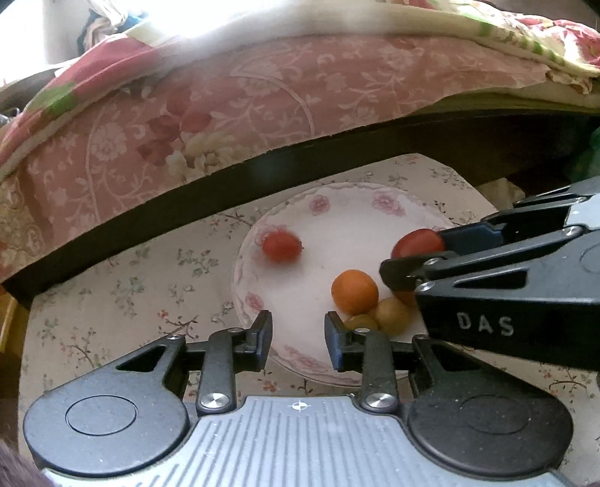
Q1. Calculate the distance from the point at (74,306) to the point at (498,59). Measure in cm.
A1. Close to 68.5 centimeters.

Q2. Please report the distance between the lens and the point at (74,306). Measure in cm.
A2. Roughly 24.2 centimeters.

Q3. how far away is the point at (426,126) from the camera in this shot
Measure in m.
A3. 0.315 meters, roughly.

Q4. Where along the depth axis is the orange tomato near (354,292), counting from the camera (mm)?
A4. Looks like 186 millimeters.

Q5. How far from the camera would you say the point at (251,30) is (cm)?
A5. Roughly 20.6 centimeters from the viewpoint.

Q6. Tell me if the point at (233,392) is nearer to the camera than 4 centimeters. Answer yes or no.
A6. no

